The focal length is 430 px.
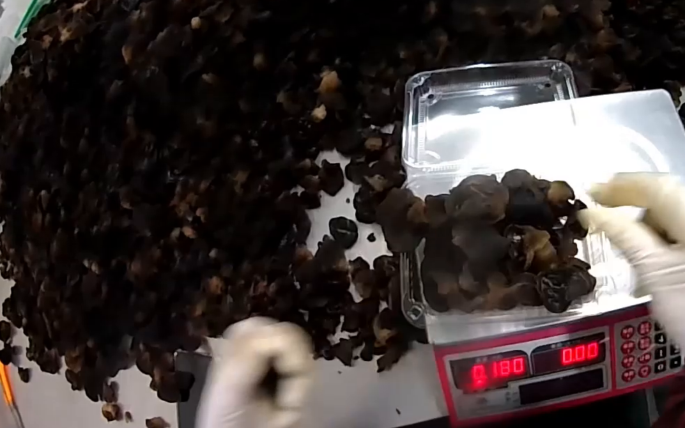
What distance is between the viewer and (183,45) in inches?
20.22

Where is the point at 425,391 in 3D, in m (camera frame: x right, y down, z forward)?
(0.083, 0.196, 0.439)

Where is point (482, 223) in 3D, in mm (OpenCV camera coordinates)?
(107, 7, 314)

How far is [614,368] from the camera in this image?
335 millimetres

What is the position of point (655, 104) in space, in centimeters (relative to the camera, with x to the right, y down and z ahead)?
(31.6, -12.0, 34.7)

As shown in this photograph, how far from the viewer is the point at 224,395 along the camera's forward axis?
0.902 feet

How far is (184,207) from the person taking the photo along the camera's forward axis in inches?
23.40

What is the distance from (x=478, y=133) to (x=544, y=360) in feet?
0.782

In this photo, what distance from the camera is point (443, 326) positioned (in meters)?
0.355

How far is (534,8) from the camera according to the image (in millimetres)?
432

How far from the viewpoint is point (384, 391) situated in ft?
1.501

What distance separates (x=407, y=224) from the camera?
1.123 feet

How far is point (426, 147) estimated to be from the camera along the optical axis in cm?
42.1
